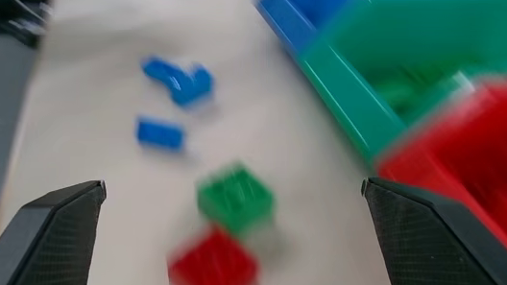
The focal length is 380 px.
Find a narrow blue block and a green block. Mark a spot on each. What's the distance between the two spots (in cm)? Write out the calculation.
Narrow blue block: pixel (164, 134), depth ≈ 24.6 cm
Green block: pixel (235, 201), depth ≈ 19.8 cm
Offset in the image plane ≈ 5.8 cm
Depth offset = 24.6 - 19.8 = 4.8 cm
Total distance = sqrt(offset in the image plane^2 + depth offset^2) = sqrt(5.8^2 + 4.8^2) = 7.5 cm
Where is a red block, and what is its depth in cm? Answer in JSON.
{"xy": [214, 273], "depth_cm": 16.5}
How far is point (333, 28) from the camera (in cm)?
26.6
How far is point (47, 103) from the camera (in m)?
0.285
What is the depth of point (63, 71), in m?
0.317
